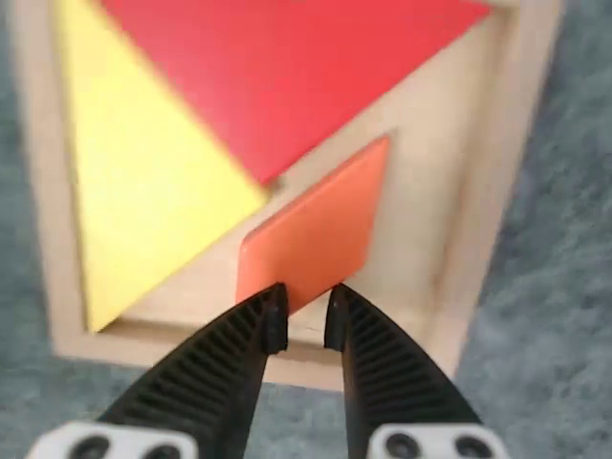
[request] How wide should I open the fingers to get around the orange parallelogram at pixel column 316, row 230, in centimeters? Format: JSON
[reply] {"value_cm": 2.7}
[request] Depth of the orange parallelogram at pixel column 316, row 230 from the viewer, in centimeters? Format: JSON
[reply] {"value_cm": 11.7}
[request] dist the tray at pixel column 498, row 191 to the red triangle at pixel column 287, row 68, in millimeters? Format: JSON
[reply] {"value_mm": 66}
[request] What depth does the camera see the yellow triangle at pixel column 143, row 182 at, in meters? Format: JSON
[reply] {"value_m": 0.115}
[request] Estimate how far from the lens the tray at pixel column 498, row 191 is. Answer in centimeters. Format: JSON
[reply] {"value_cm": 11.9}
